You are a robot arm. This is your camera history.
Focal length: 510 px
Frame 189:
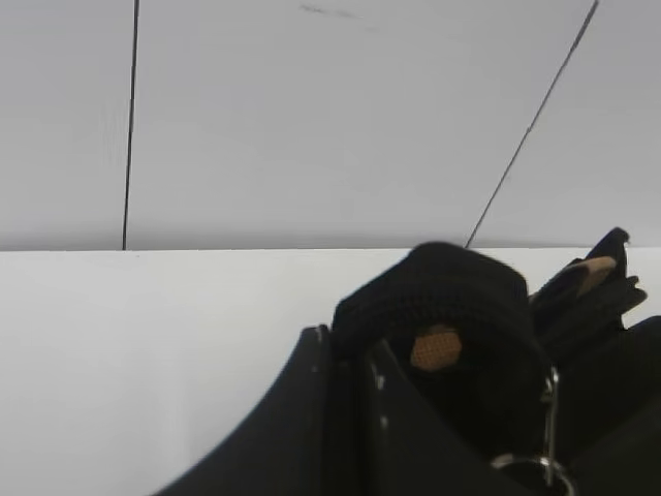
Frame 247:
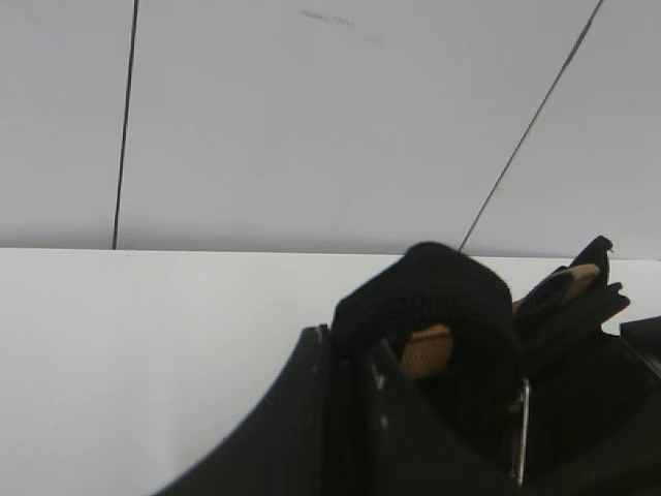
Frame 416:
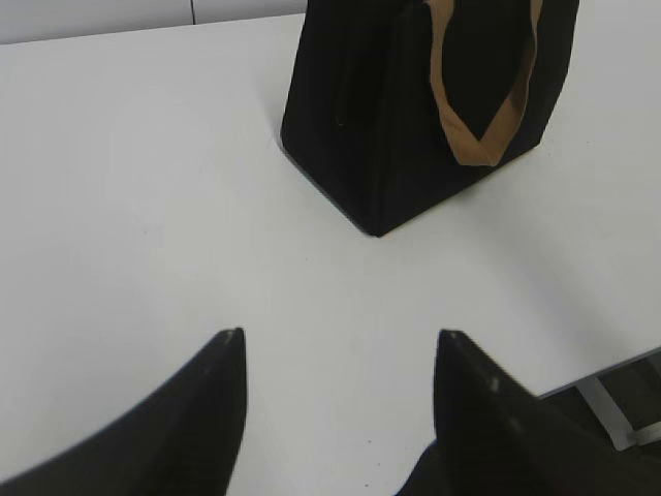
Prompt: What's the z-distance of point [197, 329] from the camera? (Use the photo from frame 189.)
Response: Approximately 39.4 centimeters

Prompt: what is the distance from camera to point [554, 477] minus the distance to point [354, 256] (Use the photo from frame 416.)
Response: Approximately -36.9 centimeters

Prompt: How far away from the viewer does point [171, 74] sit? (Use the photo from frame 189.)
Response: Approximately 36.6 centimeters

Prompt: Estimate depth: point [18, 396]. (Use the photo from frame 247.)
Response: Approximately 31.6 centimeters

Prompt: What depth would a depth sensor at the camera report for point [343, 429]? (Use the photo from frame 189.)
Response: Approximately 10.1 centimeters

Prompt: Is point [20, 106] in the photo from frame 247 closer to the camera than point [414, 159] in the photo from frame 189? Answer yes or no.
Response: Yes

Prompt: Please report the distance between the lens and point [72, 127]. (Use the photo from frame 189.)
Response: Approximately 37.3 centimeters

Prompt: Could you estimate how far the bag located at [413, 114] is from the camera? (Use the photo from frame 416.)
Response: Approximately 39.4 centimeters

